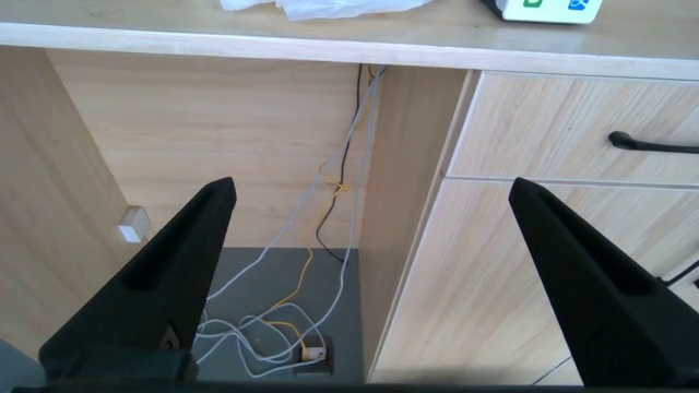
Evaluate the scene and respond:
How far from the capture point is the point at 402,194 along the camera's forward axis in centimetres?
59.2

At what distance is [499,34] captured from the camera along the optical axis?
33.0cm

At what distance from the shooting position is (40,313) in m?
0.837

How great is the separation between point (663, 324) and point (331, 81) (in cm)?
87.1

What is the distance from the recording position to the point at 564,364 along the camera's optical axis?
2.860ft

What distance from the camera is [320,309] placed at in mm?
1197

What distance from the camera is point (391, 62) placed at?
0.305 m

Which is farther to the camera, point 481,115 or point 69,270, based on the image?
point 69,270

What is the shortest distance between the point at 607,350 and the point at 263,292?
1222 millimetres

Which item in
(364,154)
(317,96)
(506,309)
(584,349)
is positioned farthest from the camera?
(364,154)

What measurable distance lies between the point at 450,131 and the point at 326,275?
3.214 ft

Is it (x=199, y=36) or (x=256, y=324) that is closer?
(x=199, y=36)

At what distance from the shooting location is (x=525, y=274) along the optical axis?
56.9cm

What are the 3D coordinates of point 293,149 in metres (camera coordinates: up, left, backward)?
(0.161, 0.166, -1.022)

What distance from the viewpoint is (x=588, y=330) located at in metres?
0.092

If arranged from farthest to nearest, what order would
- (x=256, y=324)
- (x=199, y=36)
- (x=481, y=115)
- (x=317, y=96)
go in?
1. (x=256, y=324)
2. (x=317, y=96)
3. (x=481, y=115)
4. (x=199, y=36)

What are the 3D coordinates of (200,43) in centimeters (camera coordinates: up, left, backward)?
(13.1, 12.2, -28.8)

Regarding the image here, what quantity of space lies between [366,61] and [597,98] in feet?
0.737

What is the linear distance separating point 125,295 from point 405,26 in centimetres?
32.0

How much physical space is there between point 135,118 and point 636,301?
3.598 ft

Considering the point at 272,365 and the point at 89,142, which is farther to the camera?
the point at 272,365

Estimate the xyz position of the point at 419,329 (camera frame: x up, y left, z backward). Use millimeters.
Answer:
(-239, -131, -709)

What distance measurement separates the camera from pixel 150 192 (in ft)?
3.737
